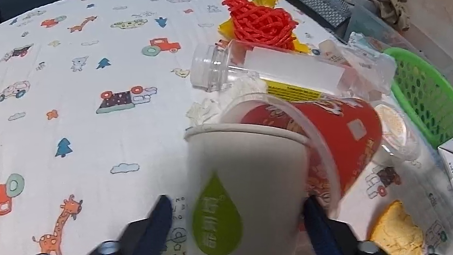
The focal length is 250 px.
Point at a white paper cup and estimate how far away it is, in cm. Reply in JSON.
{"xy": [247, 172], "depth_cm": 9.3}
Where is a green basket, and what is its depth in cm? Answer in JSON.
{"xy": [425, 96], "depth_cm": 42.6}
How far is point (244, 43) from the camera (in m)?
0.23
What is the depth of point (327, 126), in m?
0.12
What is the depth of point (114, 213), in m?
0.15
